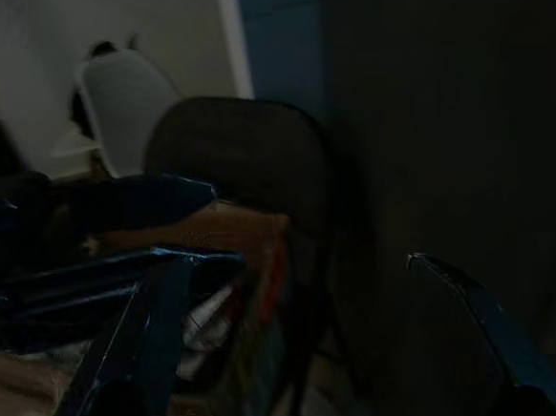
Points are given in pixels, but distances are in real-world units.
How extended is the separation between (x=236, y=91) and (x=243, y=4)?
0.416 ft

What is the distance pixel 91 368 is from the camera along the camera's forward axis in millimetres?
68

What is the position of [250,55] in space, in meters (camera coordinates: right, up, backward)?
(-0.042, 0.233, -0.594)

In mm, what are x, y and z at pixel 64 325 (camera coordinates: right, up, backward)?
(-65, -36, -116)

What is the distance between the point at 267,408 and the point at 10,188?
1.408 feet

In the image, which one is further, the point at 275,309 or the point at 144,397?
the point at 275,309

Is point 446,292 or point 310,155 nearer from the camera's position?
point 446,292

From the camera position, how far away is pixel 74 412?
0.062 m

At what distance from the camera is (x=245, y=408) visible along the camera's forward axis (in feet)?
1.359

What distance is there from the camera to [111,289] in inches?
4.57

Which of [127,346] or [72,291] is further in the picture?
[72,291]

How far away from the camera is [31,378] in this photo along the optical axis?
1.352 feet

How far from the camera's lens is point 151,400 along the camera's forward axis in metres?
0.072

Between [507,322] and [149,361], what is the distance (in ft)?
0.233

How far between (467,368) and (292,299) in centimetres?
46.8

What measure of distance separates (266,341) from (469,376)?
1.344 feet

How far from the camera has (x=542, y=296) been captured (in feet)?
0.882

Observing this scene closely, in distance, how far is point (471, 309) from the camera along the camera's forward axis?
0.263ft

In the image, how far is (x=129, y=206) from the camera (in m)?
0.187

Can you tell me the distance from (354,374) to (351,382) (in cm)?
2.5

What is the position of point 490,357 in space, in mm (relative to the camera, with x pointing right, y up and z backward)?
(39, -27, -71)

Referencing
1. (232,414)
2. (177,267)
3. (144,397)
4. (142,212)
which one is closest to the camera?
(144,397)

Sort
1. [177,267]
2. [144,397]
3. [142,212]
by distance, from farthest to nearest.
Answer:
[142,212] > [177,267] > [144,397]
